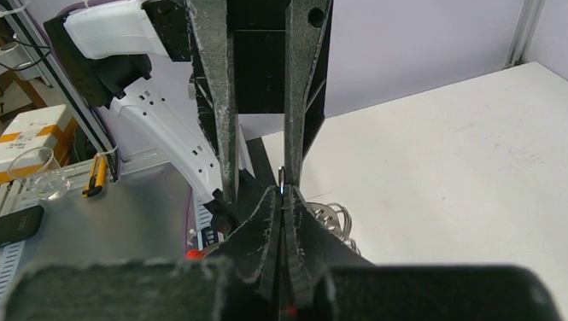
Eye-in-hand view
the surface at (519, 247) depth: 56 cm
deeper object, the surface at (567, 142) vs the surface at (529, 80): the surface at (529, 80)
camera-to-surface at (406, 179) distance: 68 cm
point-to-point distance the surface at (453, 109)–the surface at (567, 142): 22 cm
the surface at (462, 160) range from camera: 70 cm
